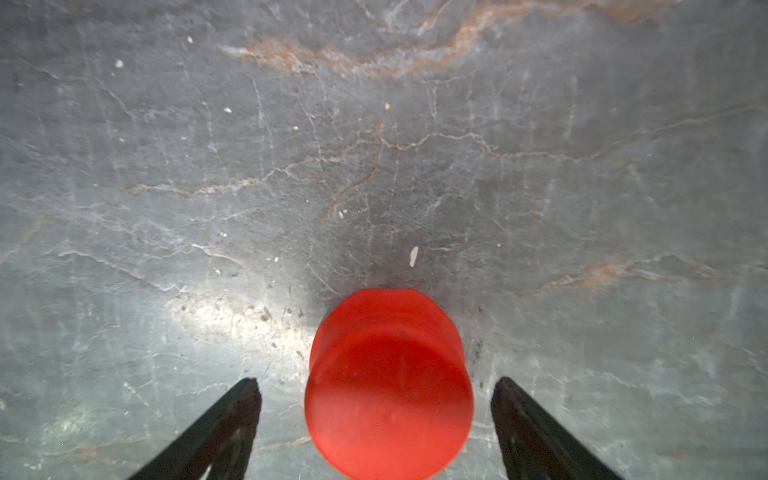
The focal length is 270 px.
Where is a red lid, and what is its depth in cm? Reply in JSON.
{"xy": [388, 401], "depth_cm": 10.0}
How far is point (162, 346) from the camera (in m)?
0.13
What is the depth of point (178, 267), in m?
0.12
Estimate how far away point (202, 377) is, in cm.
13.2
